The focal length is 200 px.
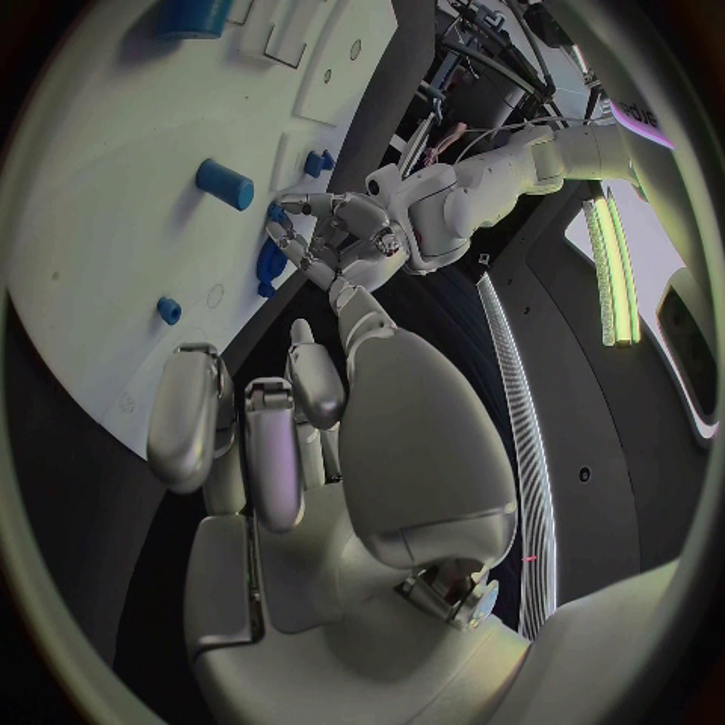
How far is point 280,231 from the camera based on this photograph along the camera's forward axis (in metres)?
0.205

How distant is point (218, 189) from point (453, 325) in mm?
1772

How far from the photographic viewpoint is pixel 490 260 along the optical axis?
2631mm

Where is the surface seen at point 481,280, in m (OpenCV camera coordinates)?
(2.004, -1.051, 2.818)

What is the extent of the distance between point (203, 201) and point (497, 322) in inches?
114.84

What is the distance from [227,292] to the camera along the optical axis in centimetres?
19.4

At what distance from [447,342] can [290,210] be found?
4.640 feet

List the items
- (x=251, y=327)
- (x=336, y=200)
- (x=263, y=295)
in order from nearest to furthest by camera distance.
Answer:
(x=336, y=200) < (x=263, y=295) < (x=251, y=327)

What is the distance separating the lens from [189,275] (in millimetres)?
124

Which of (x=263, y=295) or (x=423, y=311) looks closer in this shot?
(x=263, y=295)

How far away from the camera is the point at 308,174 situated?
0.663 feet

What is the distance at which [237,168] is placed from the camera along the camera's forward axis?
4.57 inches

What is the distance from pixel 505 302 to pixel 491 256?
2.624 feet

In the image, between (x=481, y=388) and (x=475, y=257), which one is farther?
(x=475, y=257)

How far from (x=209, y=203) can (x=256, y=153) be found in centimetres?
5.6

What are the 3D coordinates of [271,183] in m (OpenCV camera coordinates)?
(-0.088, -0.148, 0.169)

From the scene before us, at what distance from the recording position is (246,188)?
0.088 metres

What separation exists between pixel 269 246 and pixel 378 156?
0.512 m

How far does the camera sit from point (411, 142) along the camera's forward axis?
1142 mm

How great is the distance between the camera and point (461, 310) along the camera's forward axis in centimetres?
187.7

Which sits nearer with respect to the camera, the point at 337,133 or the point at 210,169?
the point at 210,169

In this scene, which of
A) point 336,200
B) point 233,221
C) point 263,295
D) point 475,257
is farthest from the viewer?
point 475,257

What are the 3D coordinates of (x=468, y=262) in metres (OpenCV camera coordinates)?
(1.751, -1.244, 2.745)
